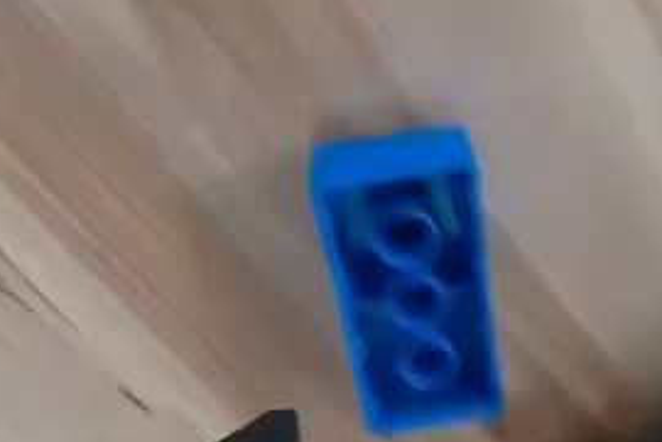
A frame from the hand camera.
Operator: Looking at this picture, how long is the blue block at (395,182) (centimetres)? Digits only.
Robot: 6.7
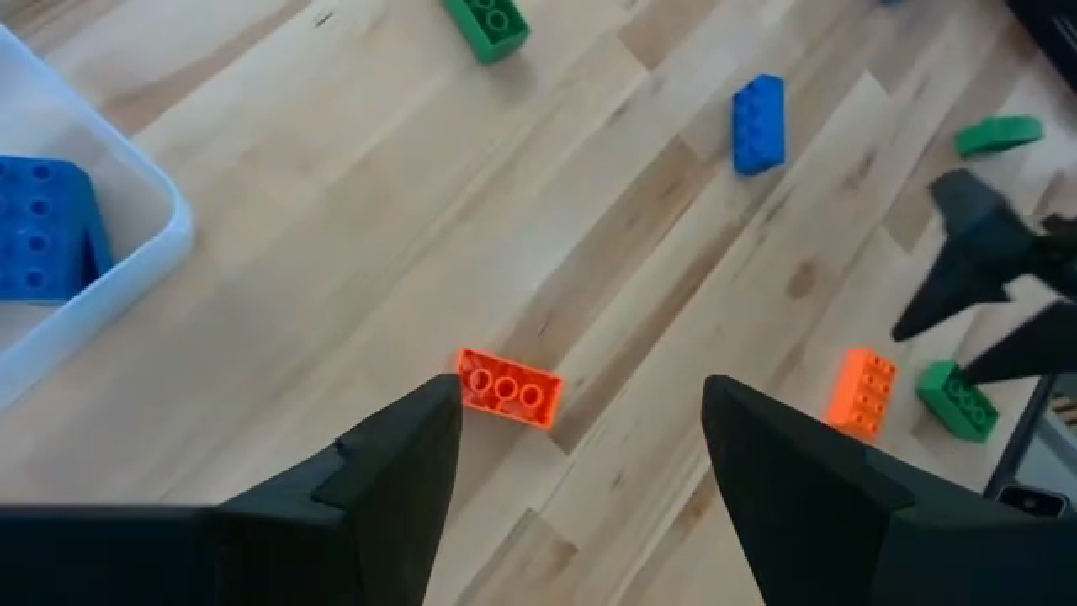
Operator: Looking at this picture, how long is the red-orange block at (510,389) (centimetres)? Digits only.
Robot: 6.3
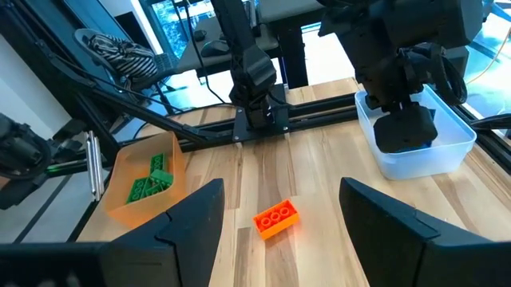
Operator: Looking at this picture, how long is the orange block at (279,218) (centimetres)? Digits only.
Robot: 6.5
